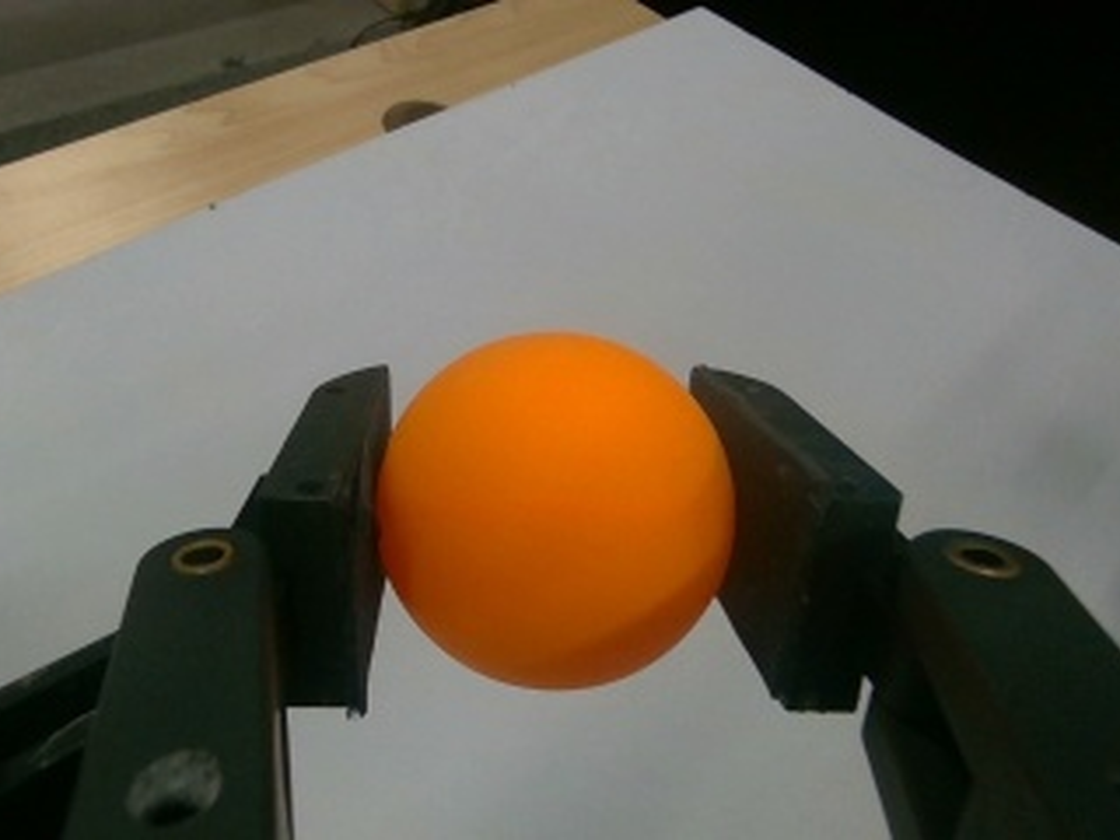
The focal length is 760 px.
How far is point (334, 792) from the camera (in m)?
0.215
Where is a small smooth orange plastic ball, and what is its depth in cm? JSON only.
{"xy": [558, 491], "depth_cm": 7.9}
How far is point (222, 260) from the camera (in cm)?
32.8
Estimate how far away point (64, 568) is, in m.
0.242
